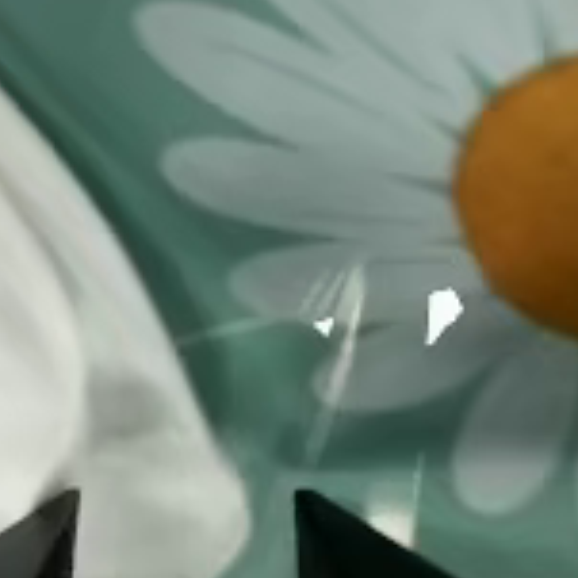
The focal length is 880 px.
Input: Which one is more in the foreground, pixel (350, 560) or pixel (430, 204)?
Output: Pixel (430, 204).
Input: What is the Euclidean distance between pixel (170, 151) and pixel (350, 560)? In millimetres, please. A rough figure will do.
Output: Around 78 mm.
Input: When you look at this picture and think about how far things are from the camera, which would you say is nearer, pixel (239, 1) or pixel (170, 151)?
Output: Pixel (239, 1).
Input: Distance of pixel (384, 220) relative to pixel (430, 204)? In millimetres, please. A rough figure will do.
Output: Around 8 mm.
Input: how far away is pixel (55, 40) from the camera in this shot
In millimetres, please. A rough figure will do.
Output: Around 132 mm.
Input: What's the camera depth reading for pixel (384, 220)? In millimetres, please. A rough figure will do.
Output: Around 132 mm.
